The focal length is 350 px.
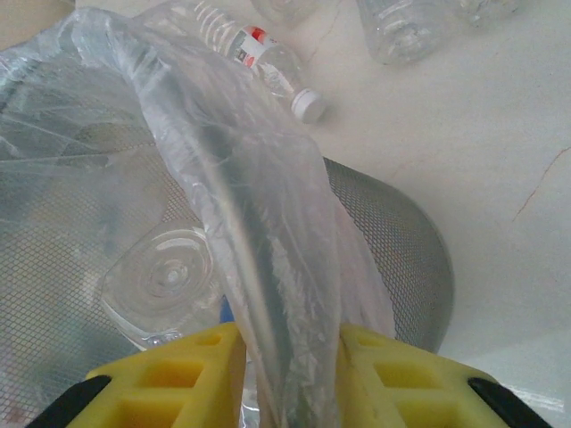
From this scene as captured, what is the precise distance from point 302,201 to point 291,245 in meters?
0.014

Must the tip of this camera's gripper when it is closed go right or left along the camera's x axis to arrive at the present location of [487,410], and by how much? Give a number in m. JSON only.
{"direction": "right", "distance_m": 0.031}

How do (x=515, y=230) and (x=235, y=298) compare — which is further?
(x=515, y=230)

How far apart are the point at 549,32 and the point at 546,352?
0.802 ft

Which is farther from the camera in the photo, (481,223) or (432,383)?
(481,223)

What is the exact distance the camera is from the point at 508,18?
0.282 meters

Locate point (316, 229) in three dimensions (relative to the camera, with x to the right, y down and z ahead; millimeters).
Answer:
(8, 4, 88)

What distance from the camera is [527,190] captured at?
0.892ft

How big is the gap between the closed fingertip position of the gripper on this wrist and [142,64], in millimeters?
84

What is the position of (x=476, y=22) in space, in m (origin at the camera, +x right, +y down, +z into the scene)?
(0.164, -0.163, 0.295)

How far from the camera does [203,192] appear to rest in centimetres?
8.0

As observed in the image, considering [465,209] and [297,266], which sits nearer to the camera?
[297,266]

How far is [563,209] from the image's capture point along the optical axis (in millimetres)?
259

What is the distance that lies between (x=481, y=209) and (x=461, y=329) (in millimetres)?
103

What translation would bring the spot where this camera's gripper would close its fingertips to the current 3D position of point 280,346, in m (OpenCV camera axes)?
(-0.002, -0.005, -0.019)

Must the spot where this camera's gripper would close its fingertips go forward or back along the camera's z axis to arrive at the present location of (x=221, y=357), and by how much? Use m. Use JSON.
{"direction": "back", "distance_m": 0.022}

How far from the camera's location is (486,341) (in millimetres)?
286

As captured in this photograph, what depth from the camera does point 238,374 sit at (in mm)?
85

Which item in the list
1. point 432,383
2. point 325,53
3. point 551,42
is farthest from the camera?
point 325,53

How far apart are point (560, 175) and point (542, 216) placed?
3.3 centimetres

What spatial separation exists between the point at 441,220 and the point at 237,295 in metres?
0.276

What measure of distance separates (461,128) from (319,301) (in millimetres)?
280

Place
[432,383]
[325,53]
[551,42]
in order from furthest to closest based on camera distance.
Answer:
[325,53], [551,42], [432,383]

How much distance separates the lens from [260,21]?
434mm

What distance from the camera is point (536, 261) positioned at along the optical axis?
0.268 meters

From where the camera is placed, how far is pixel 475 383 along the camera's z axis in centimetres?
6.2

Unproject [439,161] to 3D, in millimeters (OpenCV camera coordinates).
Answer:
(138, -46, 310)
